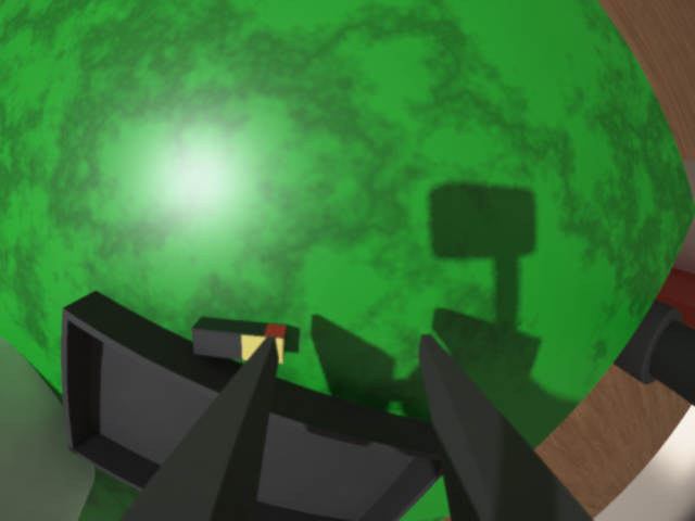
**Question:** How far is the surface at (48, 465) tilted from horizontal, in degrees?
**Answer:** Approx. 85 deg.

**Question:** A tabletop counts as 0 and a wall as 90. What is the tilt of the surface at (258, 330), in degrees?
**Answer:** Approx. 89 deg.

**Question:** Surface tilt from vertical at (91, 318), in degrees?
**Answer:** Approx. 1 deg.

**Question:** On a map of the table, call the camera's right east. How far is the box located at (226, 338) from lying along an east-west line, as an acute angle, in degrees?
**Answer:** Approx. 5 deg.

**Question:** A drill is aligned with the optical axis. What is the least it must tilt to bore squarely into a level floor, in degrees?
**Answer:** Approx. 13 deg.

